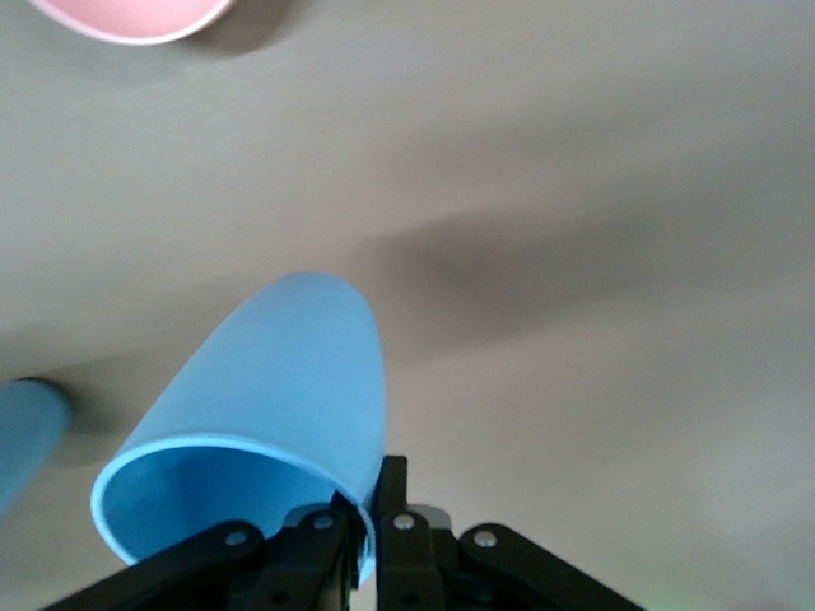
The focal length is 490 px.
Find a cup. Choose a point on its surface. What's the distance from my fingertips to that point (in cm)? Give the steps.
Where the fingertips would meet: at (378, 486), depth ≈ 16.4 cm
Cup: at (268, 425), depth ≈ 12.0 cm
Forward = object depth − fingertip depth = 12.0 − 16.4 = -4.4 cm
Right of the fingertips ≈ -2.4 cm
Down from the fingertips ≈ -3.1 cm
Straight-line distance = √(forward² + right² + down²) = √((-4.4)² + (-2.4)² + (-3.1)²) = 5.9 cm
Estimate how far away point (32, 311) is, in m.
0.357
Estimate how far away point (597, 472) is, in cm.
43.2
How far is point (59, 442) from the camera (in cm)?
40.6
